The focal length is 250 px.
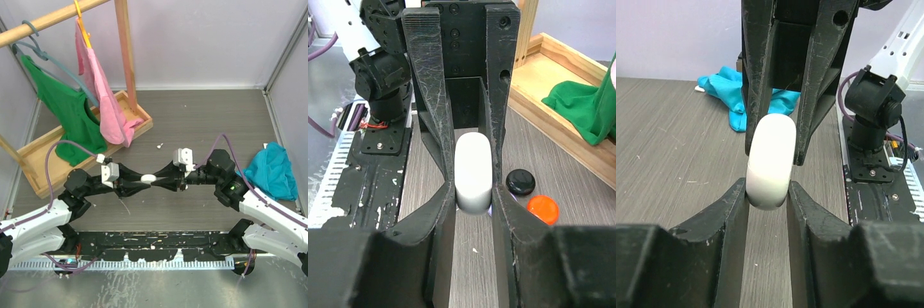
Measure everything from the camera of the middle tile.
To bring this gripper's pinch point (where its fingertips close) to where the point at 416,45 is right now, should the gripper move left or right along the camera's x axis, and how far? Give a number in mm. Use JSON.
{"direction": "left", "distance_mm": 35}

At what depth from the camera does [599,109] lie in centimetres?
38.0

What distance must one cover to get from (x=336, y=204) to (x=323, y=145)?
0.130 m

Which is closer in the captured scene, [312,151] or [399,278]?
[399,278]

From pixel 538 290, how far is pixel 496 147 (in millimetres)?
124

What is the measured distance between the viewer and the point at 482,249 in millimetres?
358

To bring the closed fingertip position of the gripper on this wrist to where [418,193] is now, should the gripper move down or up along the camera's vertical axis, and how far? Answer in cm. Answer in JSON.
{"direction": "down", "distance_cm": 4.4}

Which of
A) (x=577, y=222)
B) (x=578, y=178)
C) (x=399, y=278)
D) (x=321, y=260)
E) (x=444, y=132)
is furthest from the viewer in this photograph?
(x=578, y=178)

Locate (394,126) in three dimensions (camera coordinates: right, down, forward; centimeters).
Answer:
(-12.8, -5.2, 48.9)

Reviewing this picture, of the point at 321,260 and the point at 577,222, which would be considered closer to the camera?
the point at 321,260

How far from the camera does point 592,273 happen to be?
2.9 cm

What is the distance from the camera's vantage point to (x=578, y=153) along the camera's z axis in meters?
0.447

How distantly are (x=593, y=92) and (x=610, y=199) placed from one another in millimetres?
263

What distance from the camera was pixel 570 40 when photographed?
69.5 cm

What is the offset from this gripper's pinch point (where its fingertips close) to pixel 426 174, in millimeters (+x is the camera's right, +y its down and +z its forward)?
(-68, 16, 286)

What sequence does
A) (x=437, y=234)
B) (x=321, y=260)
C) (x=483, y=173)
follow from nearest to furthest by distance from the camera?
(x=321, y=260), (x=437, y=234), (x=483, y=173)

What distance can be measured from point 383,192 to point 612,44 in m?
0.734

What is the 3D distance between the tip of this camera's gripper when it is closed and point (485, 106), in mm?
55

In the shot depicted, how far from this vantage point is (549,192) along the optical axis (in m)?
0.417

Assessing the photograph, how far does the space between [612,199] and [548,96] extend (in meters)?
0.268

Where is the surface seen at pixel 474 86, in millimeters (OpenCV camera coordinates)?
(10, -51, 193)

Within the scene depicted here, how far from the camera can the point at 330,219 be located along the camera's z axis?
14.98 inches

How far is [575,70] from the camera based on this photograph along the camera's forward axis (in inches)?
24.05

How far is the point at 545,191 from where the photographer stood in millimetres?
417

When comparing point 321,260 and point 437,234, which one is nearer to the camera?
point 321,260

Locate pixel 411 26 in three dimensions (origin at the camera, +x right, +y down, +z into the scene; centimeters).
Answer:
(-3.0, -7.5, 15.0)

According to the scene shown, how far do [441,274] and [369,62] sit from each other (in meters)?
0.360
